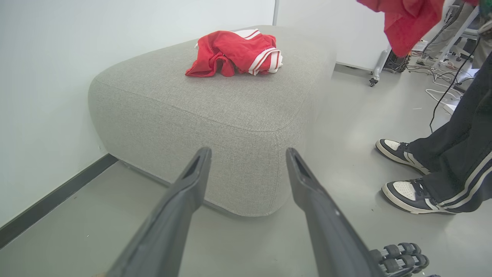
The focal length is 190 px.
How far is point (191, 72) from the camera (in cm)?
40.0
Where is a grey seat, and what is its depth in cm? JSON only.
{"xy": [215, 103], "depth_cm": 36.3}
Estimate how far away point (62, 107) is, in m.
0.47
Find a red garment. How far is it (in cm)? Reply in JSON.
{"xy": [234, 52], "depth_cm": 38.8}
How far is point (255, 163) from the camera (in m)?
0.34
